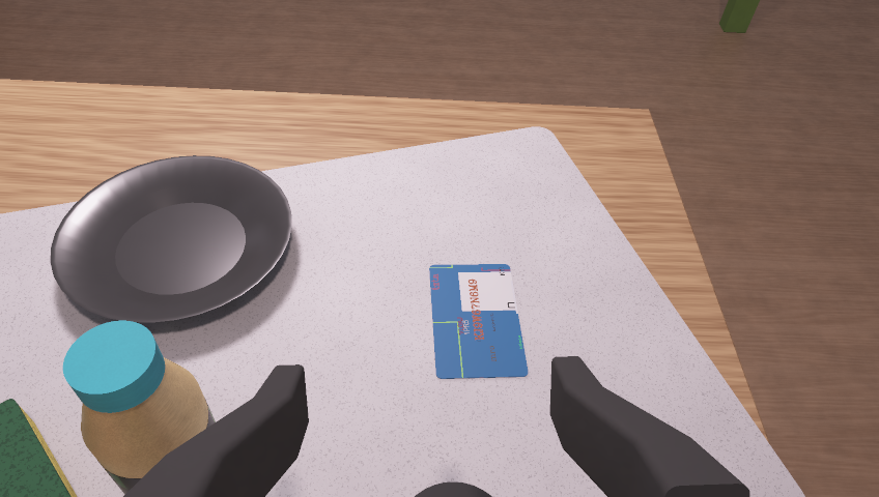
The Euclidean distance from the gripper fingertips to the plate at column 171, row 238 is 30.4 cm.
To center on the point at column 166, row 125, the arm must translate left.
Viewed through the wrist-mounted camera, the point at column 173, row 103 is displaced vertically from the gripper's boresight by 5.3 cm up.
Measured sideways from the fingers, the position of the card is 3.2 cm right.
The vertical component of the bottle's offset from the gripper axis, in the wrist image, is 2.3 cm down.
